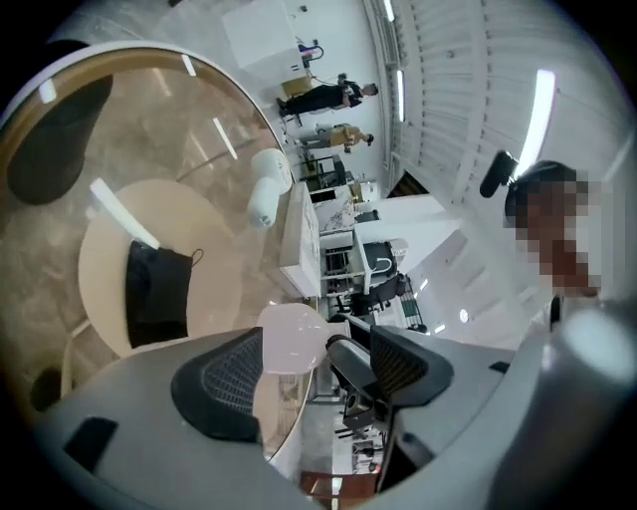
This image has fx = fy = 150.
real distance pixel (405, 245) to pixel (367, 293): 2.4 meters
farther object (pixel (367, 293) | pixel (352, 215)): pixel (352, 215)
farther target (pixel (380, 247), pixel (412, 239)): pixel (412, 239)
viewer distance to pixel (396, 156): 3.7 meters
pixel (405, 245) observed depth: 3.4 meters
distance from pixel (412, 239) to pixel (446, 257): 3.3 meters
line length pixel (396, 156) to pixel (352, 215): 3.4 meters
